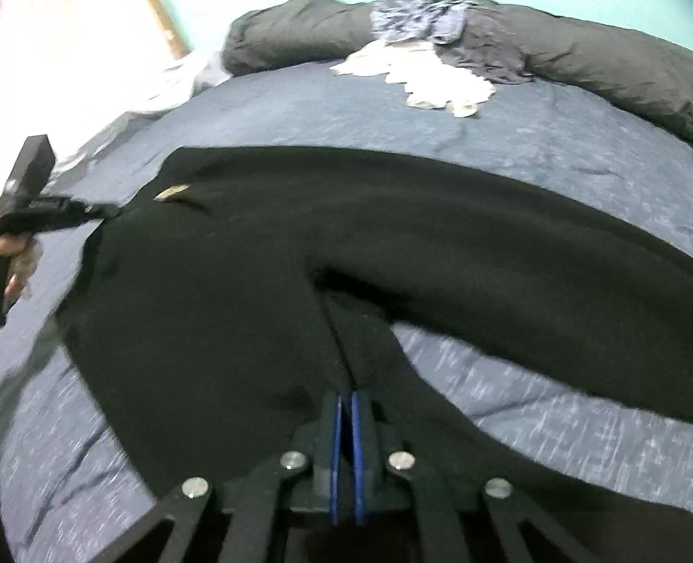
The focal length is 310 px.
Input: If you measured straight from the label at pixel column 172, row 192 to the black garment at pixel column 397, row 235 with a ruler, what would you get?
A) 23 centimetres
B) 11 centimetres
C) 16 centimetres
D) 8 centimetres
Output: A
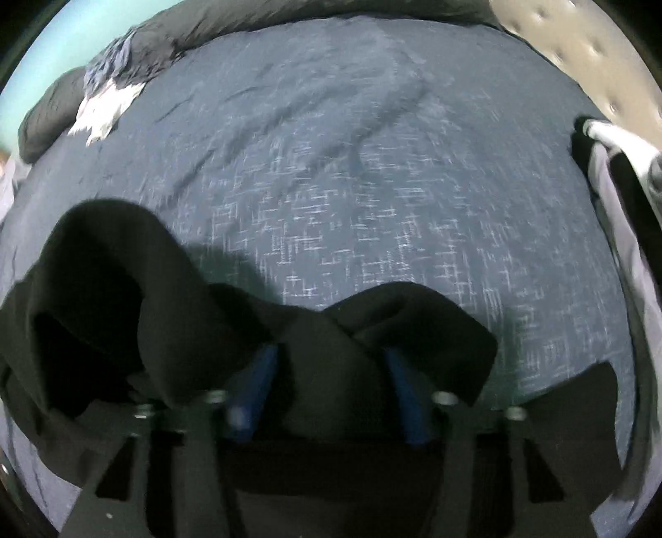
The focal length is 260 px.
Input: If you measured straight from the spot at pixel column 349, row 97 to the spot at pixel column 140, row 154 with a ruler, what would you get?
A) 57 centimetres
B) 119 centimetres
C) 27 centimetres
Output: C
